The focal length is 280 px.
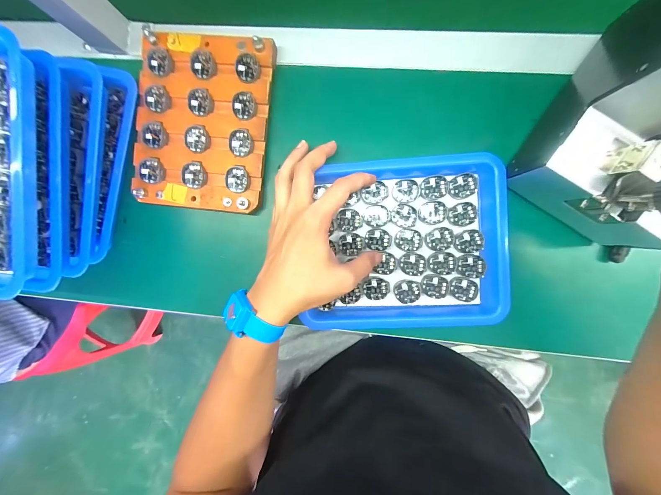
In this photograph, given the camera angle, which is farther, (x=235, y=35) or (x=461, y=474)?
(x=235, y=35)

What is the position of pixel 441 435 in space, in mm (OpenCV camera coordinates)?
(97, 164, 249)

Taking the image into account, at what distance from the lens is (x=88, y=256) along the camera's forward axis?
0.297 meters

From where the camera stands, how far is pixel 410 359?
34.5 cm

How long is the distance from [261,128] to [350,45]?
0.461 ft

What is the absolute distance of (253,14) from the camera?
0.605 m

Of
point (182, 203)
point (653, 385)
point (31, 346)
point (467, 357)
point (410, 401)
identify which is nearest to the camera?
point (653, 385)

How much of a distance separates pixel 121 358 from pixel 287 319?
142.5cm

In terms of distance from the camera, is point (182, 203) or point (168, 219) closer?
point (182, 203)

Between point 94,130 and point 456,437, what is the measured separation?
0.445 metres

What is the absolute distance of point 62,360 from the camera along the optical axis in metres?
0.823

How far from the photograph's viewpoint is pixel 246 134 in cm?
30.7

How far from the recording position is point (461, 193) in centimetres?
29.6

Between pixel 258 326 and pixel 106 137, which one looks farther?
pixel 106 137

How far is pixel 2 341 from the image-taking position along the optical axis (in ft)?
1.715

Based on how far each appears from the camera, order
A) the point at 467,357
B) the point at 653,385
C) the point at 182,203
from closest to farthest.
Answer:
the point at 653,385 → the point at 182,203 → the point at 467,357

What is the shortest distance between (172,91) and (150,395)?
4.443 ft

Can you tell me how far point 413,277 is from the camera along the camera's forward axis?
0.305 m

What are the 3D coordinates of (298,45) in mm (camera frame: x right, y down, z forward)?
(-36, -229, 322)

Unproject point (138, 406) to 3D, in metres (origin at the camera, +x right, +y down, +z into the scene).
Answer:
(-0.831, 0.692, 1.236)

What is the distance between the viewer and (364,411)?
0.296 m

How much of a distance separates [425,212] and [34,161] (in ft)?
1.176

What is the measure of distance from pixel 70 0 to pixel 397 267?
1.324 feet
